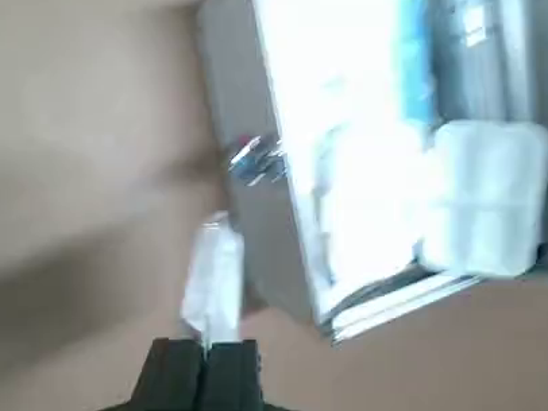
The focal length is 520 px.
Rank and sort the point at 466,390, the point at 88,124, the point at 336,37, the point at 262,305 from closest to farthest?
the point at 336,37
the point at 88,124
the point at 262,305
the point at 466,390

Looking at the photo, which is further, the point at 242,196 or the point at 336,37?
the point at 242,196

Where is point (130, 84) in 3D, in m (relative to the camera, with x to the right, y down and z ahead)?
(-0.107, -0.090, 0.381)

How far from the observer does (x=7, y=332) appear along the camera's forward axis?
35.6 centimetres

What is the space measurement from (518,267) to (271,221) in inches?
7.00

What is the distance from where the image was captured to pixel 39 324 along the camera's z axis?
0.366m

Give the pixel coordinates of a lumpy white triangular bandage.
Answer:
(483, 214)

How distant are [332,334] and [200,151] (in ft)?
0.564

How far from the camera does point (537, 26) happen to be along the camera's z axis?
0.377 meters

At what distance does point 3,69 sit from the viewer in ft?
1.116

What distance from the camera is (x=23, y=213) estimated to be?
1.163ft

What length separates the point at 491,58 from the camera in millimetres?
378

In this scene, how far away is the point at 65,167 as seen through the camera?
0.365 metres

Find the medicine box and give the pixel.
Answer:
(209, 278)

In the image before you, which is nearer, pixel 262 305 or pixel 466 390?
pixel 262 305

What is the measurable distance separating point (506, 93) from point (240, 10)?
20.0cm

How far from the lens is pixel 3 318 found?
1.160ft

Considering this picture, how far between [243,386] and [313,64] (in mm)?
262

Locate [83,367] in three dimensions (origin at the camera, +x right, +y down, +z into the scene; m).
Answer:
(-0.144, 0.122, 0.383)
